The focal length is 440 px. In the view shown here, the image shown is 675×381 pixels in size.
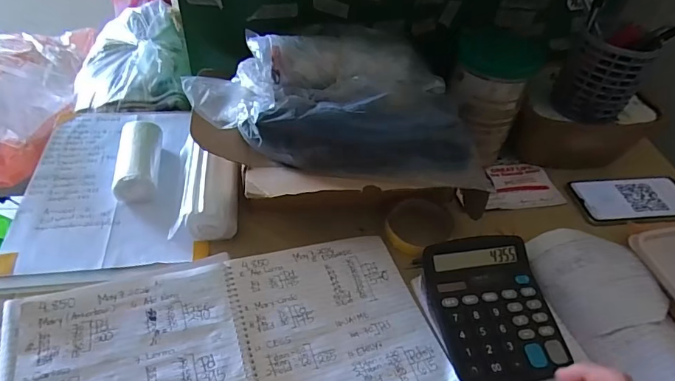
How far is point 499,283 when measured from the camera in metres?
0.463

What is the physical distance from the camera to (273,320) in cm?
43.4

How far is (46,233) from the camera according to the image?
0.489 meters

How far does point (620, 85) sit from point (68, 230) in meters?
0.661

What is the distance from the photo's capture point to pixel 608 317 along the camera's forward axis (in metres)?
0.438

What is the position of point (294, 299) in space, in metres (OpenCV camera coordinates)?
(-0.044, 0.113, 0.454)

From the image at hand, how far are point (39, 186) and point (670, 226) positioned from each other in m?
0.745

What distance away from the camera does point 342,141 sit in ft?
1.551

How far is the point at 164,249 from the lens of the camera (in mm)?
487

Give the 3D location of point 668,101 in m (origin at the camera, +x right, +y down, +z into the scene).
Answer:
(0.833, -0.224, 1.133)

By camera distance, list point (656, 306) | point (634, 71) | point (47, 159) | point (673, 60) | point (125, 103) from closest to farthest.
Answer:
1. point (656, 306)
2. point (634, 71)
3. point (47, 159)
4. point (125, 103)
5. point (673, 60)

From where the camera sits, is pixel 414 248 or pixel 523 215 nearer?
pixel 414 248

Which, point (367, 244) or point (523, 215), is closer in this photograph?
point (367, 244)

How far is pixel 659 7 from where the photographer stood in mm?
1160

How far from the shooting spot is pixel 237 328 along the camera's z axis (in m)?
0.417

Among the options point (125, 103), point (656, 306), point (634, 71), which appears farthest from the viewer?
point (125, 103)

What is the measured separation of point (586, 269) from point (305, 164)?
31.8 cm

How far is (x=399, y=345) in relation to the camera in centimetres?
43.5

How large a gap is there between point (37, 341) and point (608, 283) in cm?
54.7

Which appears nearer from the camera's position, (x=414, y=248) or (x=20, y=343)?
(x=20, y=343)

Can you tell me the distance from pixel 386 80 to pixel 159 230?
31.1 cm

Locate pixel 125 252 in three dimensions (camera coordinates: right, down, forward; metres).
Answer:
(-0.233, 0.068, 0.478)

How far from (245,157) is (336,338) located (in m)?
0.222
